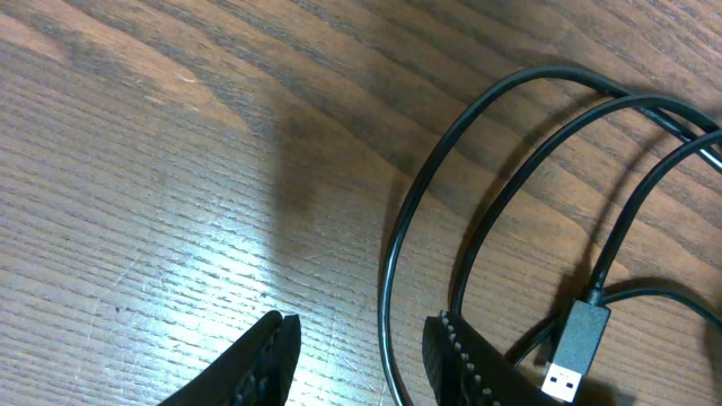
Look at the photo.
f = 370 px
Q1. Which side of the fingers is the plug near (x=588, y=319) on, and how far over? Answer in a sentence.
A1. The left-right offset of the plug near (x=588, y=319) with respect to the end effector is 87 mm right.

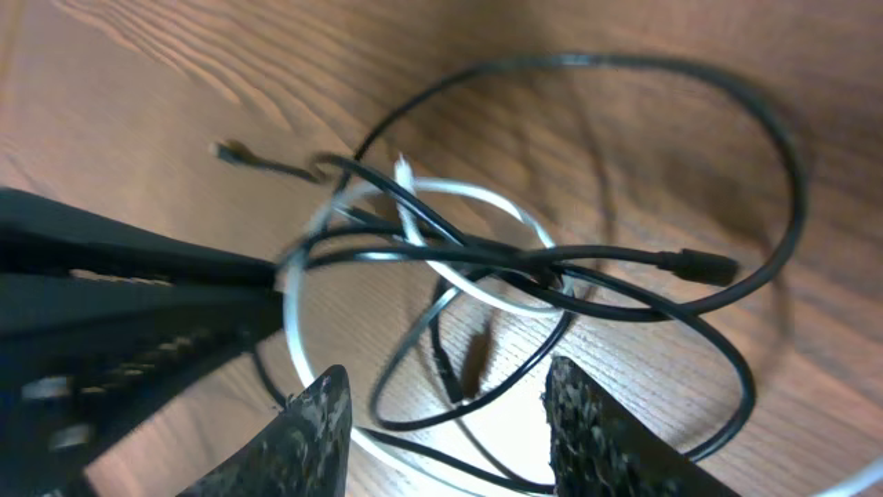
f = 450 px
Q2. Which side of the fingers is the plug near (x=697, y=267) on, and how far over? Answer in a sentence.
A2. The left-right offset of the plug near (x=697, y=267) with respect to the end effector is 104 mm right.

